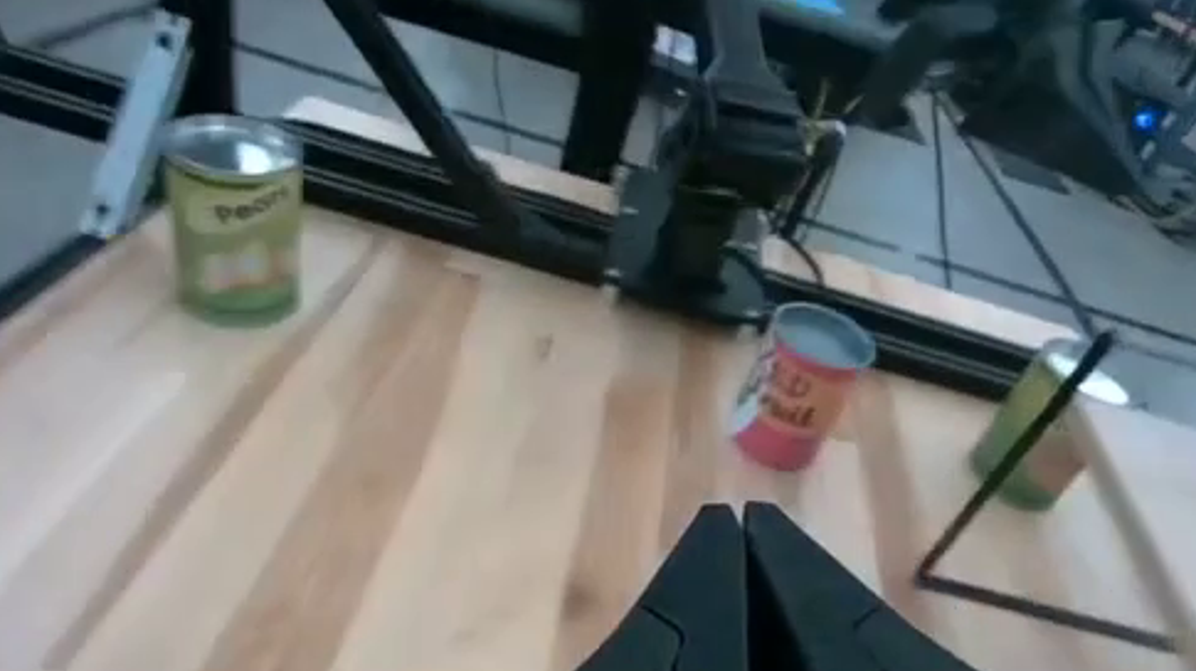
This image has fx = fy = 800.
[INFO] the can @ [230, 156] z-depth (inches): 16.8
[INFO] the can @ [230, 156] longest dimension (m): 0.117
